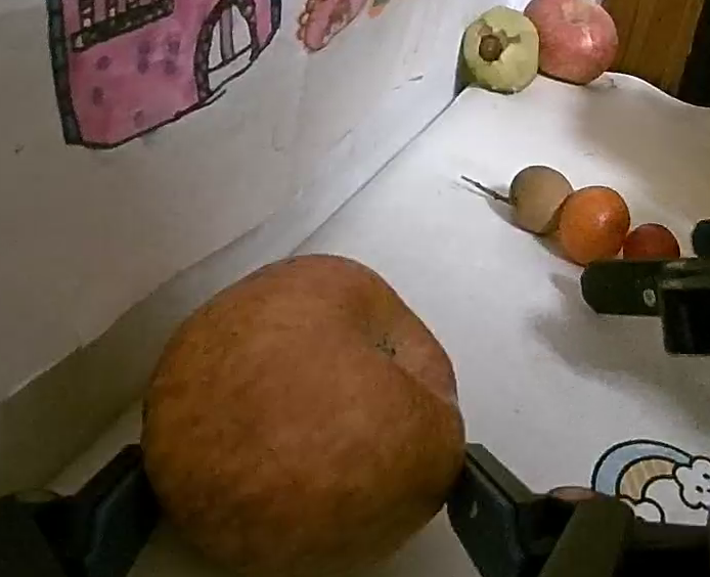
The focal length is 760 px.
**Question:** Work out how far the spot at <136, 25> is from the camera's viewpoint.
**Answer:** I'd estimate 13.5 cm.

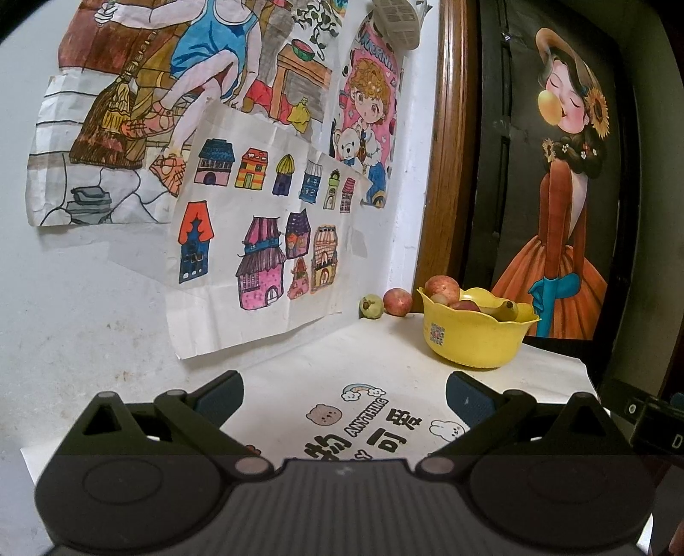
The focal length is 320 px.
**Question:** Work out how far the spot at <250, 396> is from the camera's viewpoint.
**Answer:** I'd estimate 32.3 cm.

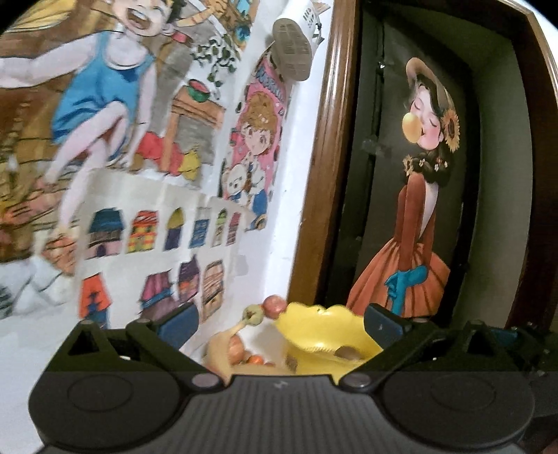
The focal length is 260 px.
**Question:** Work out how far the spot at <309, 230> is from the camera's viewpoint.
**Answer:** I'd estimate 70.5 cm.

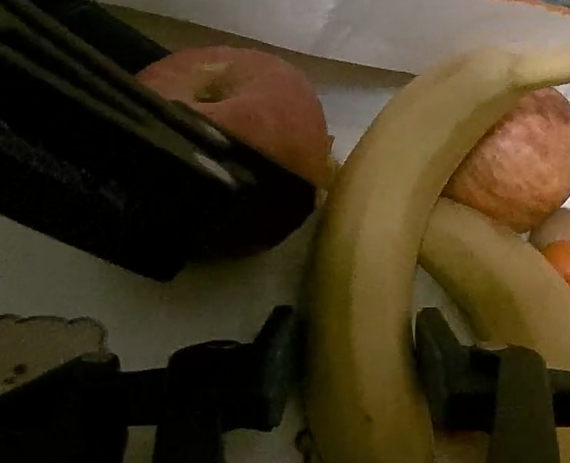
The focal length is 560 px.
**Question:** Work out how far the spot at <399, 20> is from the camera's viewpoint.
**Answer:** I'd estimate 21.5 cm.

